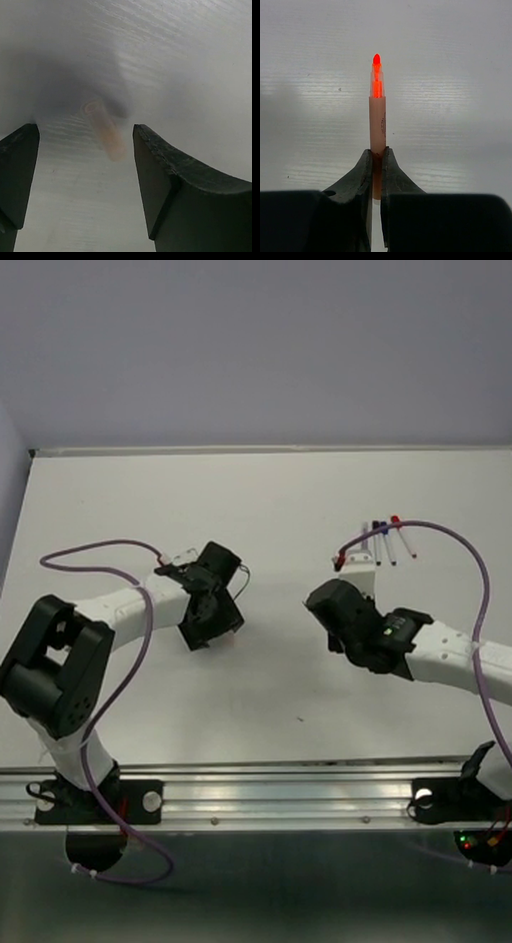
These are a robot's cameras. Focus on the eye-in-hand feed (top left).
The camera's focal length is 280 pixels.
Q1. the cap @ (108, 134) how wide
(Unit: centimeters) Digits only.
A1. 1.3

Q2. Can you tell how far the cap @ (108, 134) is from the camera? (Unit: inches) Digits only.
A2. 6.3

